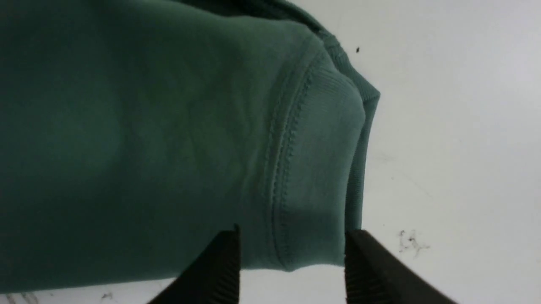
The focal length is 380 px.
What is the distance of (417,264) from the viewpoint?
0.183 m

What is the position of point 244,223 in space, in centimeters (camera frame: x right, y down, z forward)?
(-1.4, 2.7, 15.9)

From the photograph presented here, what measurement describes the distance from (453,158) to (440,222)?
0.100 feet

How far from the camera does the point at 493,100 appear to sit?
0.158 meters

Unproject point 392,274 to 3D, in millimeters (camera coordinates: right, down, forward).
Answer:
(26, 26, 87)

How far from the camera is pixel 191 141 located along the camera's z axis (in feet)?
0.493

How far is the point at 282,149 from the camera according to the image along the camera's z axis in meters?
0.144

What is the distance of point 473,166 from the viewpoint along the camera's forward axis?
0.167 meters

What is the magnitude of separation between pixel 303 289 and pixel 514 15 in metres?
0.152

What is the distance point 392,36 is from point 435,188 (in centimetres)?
6.9

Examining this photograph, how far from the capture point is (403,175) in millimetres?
172

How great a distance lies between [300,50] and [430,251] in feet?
0.371

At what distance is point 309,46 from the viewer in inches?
5.27

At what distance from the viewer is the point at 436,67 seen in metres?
0.157

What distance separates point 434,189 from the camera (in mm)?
172

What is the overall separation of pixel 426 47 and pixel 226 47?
0.267 feet

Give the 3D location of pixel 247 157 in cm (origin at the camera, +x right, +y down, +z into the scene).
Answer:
(-1.2, 0.0, 14.9)
